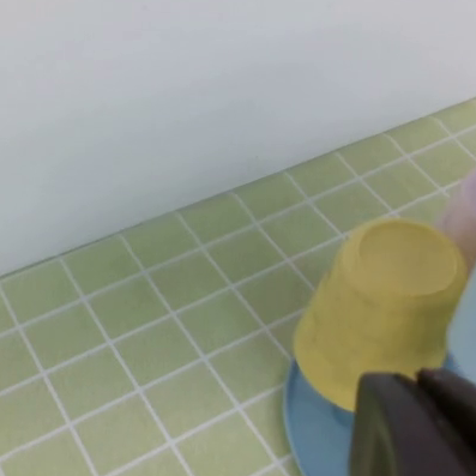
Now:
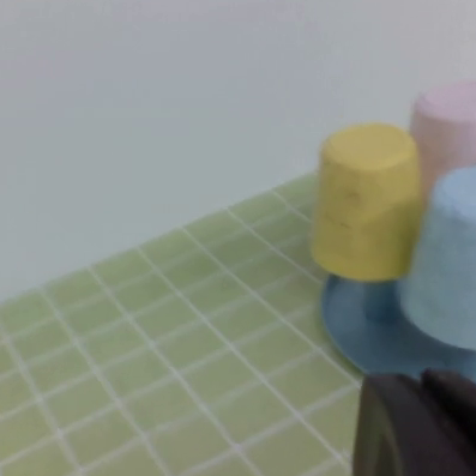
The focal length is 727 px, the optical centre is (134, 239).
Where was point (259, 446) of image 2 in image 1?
out of view
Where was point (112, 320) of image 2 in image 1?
[24, 379]
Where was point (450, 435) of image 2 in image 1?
on the gripper
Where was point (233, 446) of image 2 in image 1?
out of view
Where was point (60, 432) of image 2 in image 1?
out of view
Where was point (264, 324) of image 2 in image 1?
[214, 412]
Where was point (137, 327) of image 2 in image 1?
[56, 396]
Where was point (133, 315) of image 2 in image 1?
[52, 375]
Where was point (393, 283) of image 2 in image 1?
hidden
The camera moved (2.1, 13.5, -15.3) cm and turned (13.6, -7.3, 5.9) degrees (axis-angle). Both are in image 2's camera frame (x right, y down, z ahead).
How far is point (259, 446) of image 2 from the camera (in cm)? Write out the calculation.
Same point in image 1: out of view, so can't triangulate
Depth: about 46.6 cm
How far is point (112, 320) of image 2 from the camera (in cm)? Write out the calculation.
Same point in image 1: (24, 379)
Lens distortion: small
With the camera's turn undone = (24, 379) rotated by (-13.6, 7.3, -5.9) degrees = (138, 574)
Shift in y = 574 - 320 = 254 px
Pixels from centre = 574 - 239 = 335 px
Depth = (focal length * move down - pixels from centre * move ahead) / shift = (727 * 13.5 - 335 * (-15.3)) / 254 = (9814.5 - (-5125.5)) / 254 = 14940 / 254 = 58.8 cm
